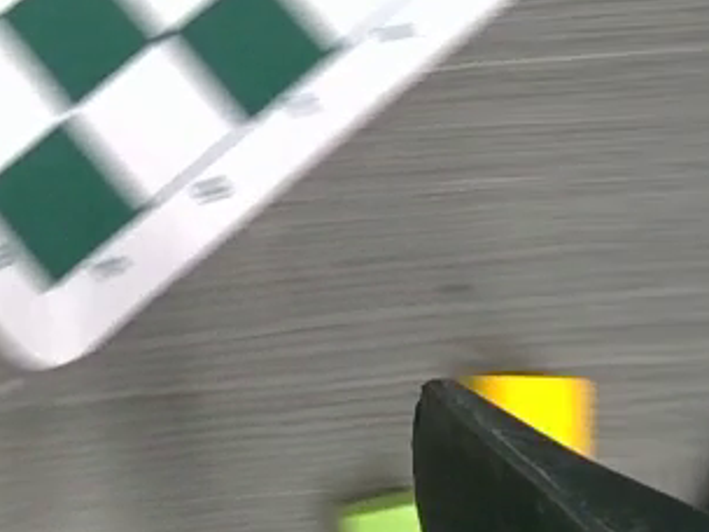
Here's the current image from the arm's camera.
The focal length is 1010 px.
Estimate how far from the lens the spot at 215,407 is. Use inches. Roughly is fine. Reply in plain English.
The camera sees the spot at 215,407 at a depth of 11 in.
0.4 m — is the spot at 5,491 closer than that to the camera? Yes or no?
yes
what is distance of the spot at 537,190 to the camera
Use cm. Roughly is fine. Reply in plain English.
Along the camera's viewing axis, the spot at 537,190 is 31 cm out.
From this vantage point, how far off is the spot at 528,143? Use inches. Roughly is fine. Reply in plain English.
In this image, the depth of the spot at 528,143 is roughly 12 in.
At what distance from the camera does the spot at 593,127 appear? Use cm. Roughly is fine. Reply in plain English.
The spot at 593,127 has a depth from the camera of 32 cm.
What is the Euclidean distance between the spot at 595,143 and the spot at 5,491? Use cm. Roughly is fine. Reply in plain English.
The spot at 5,491 lies at a distance from the spot at 595,143 of about 20 cm.
